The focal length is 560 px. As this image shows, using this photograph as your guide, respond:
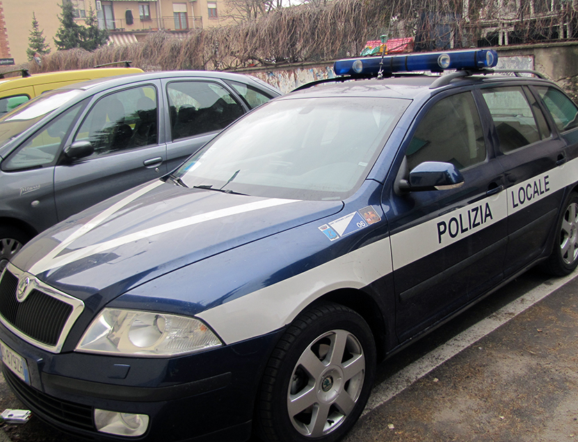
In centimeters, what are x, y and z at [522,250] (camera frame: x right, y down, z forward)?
(161, 21, 385)

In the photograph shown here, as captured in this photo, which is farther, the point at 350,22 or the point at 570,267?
the point at 350,22

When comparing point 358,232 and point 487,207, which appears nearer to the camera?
point 358,232

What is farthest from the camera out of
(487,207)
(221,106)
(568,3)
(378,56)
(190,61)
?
(190,61)

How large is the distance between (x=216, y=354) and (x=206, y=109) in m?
3.92

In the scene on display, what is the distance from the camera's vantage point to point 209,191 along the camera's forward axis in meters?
3.19

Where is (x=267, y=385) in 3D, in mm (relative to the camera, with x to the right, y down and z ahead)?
(-88, 671, 2289)

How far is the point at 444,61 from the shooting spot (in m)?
3.72

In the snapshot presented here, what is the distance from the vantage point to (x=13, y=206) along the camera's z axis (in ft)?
15.1

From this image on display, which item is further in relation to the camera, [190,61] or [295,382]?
[190,61]

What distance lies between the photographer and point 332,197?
2.83 metres

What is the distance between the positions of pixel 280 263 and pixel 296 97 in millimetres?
1763

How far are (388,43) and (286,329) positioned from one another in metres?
13.8

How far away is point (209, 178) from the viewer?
3402 mm

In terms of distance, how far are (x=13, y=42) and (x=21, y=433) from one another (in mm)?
54330

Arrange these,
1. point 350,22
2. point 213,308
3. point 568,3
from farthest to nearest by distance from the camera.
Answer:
point 350,22 > point 568,3 > point 213,308

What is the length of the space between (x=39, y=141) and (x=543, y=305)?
4.25m

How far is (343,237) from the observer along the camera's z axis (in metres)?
2.61

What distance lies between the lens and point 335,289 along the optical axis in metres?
2.53

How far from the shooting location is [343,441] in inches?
104

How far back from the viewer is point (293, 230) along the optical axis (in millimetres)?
2557

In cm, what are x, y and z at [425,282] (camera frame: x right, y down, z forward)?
(74, 33, 303)

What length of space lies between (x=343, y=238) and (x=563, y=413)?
4.69ft
